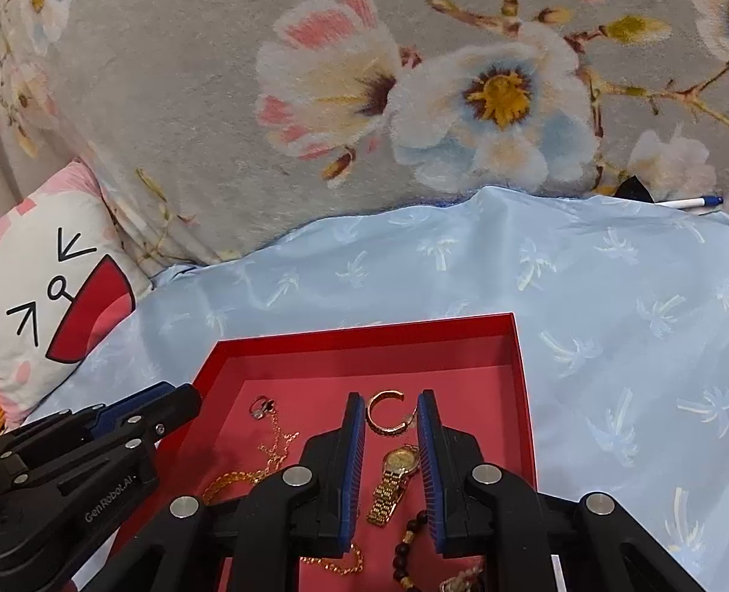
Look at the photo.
1. Give the depth of the point at (353, 559) relative to the camera.
17.3 cm
2. Locate the gold watch and estimate the distance from the camera (cm).
(393, 483), 19.9 cm
